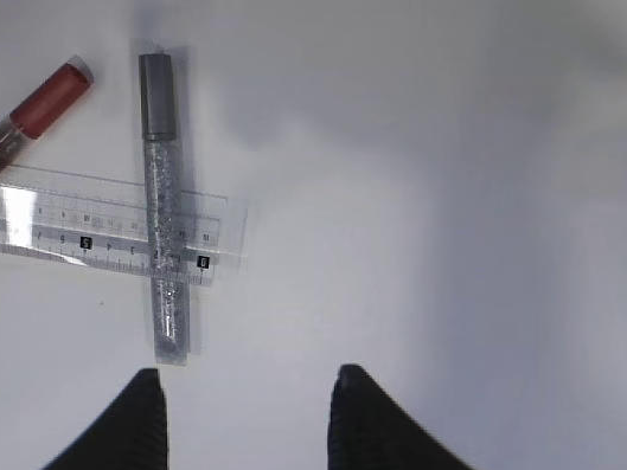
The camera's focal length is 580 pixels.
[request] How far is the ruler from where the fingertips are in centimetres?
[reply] 15.5 cm.
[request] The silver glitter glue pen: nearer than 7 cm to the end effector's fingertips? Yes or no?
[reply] No.
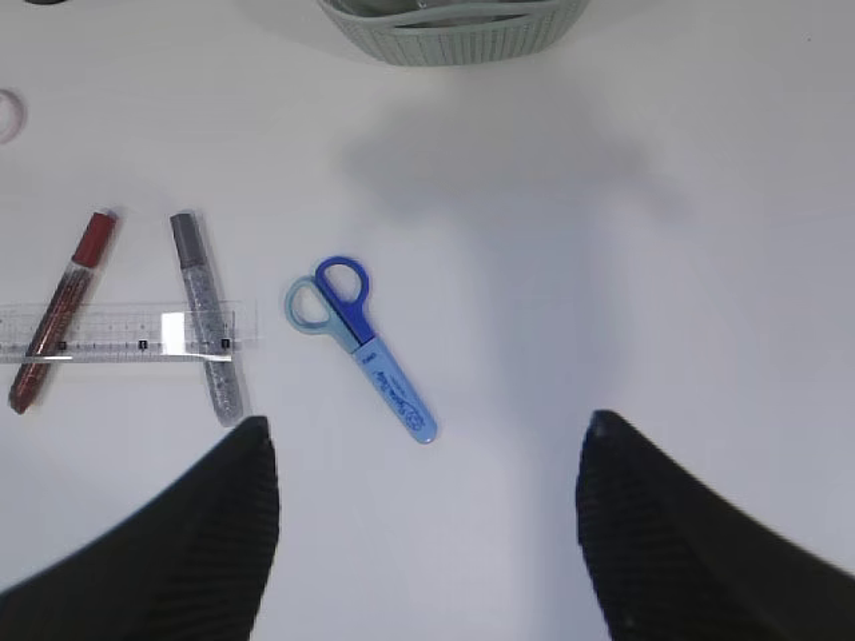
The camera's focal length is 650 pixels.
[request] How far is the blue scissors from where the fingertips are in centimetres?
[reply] 27.1 cm.
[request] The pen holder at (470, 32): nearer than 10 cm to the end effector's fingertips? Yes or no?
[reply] No.
